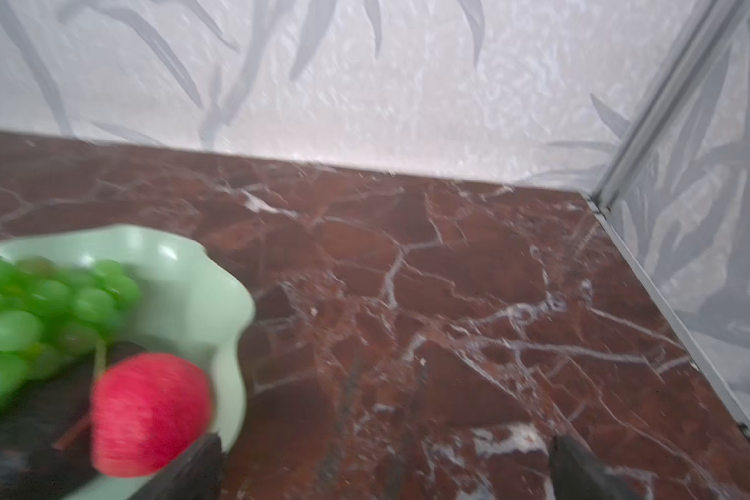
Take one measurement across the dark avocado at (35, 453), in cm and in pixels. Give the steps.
Actual size ~ 5.1 cm
Edges: (7, 408), (62, 496)
Size in the image = sqrt((62 - 7)**2 + (496 - 408)**2) = 104 px
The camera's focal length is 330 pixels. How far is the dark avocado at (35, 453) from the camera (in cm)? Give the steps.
Depth = focal length * actual size / size in the image = 330 * 5.1 / 104 = 16.2 cm
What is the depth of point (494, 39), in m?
0.400
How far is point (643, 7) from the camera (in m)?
0.375
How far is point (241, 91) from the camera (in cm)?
44.6
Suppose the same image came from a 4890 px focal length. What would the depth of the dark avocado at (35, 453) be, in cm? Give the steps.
Depth = focal length * actual size / size in the image = 4890 * 5.1 / 104 = 239.8 cm
